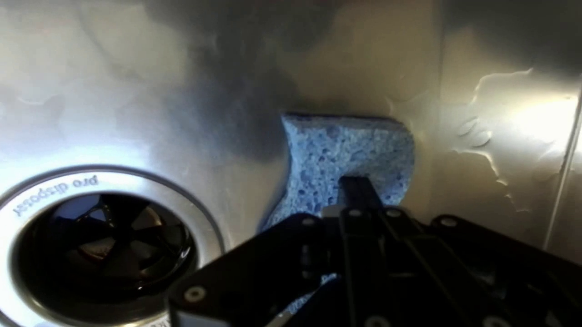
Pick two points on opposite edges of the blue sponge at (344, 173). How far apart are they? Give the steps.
Real size ≈ 6.5 cm
Endpoints: (289, 171), (410, 177)
Size in the image = √((410 − 289)² + (177 − 171)²) = 121 px
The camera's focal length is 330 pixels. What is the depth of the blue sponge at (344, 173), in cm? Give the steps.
Depth = focal length × real size ÷ size in the image = 330 × 6.5 ÷ 121 = 17.7 cm
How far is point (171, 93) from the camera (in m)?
0.147
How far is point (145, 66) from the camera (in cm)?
14.0
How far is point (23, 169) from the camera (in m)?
0.146
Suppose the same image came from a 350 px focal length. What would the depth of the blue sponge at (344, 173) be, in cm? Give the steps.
Depth = focal length × real size ÷ size in the image = 350 × 6.5 ÷ 121 = 18.8 cm
